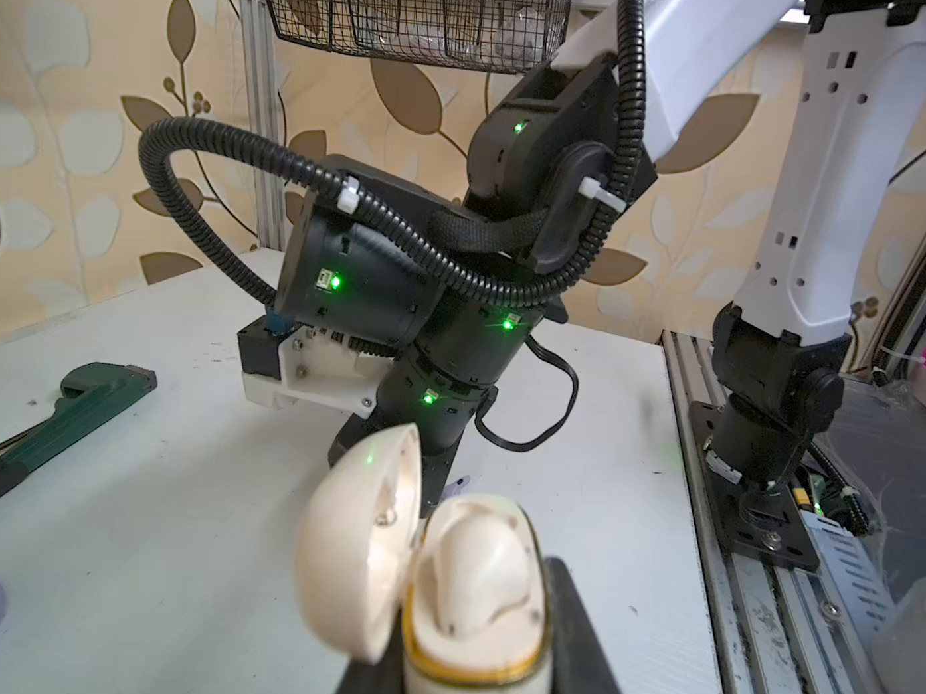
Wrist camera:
From the camera, how far is the lid at [357, 526]? Report lengths in centimetres. Digits only. Answer: 7.0
I'd like to know the width of the white earbud at [481, 559]. Report lengths in centimetres. Digits only. Answer: 1.4
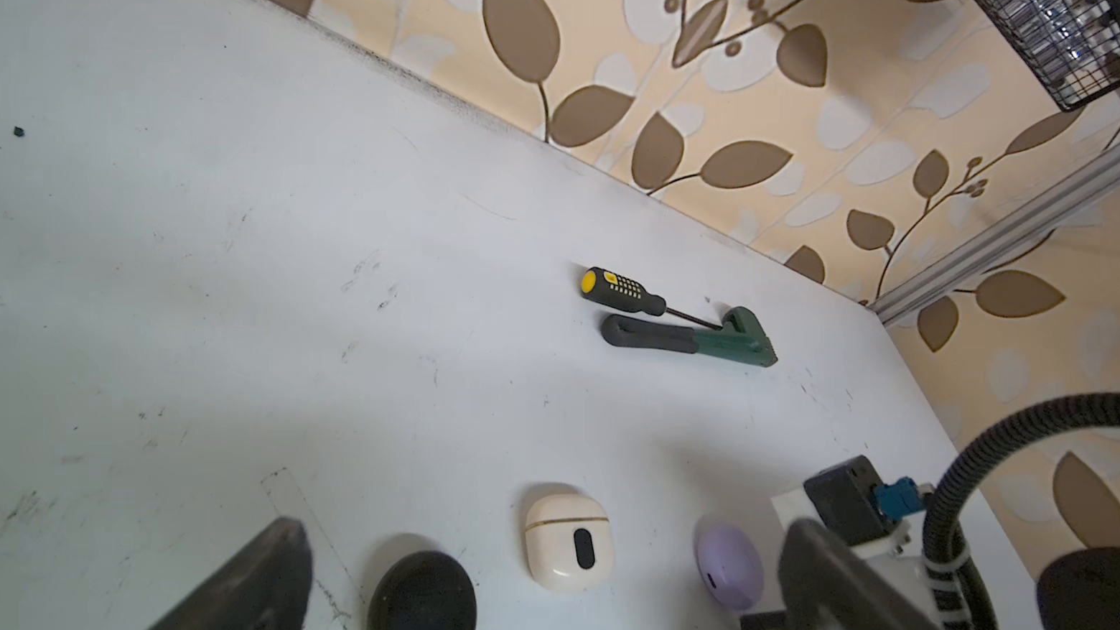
From the camera, how far is the cream charging case at [570, 547]? Report lengths in centimetres. Digits only. Answer: 26.1
I'd like to know the width of the cream charging case at [570, 547]. Report lengths in centimetres. Digits only. Answer: 5.0
